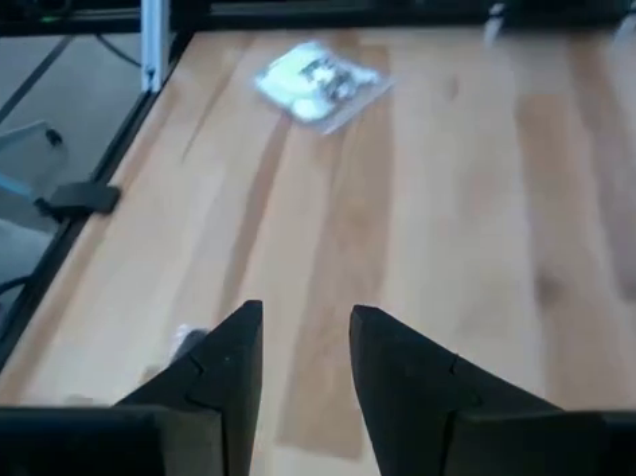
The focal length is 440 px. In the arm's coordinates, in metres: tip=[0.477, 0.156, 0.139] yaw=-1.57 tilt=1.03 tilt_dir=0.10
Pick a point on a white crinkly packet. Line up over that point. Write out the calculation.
White crinkly packet: pixel (318, 81)
Going straight down, the gripper lands at: (331, 454)
Gap right in the picture ≈ 0.015 m, ignoring height (the point only appears left of the landing spot because of the viewpoint)
Gap up in the picture ≈ 0.283 m
Picture right, in the arm's axes = (cos(yaw), sin(yaw)) = (cos(-1.57), sin(-1.57)) = (0.001, -1.000)
Picture up, in the arm's axes = (-sin(yaw), cos(yaw)) = (1.000, 0.001)
Move = gap right · picture right + gap up · picture up = 0.015 · (0.001, -1.000) + 0.283 · (1.000, 0.001) = (0.283, -0.015) m
Target = tip + move = (0.477, 0.156) + (0.283, -0.015) = (0.760, 0.141) m
Length of the move = √(0.283² + (-0.015)²) = 0.283 m
Lined up to begin with (within 0.02 m)? 0.283 ≥ 0.02, so no
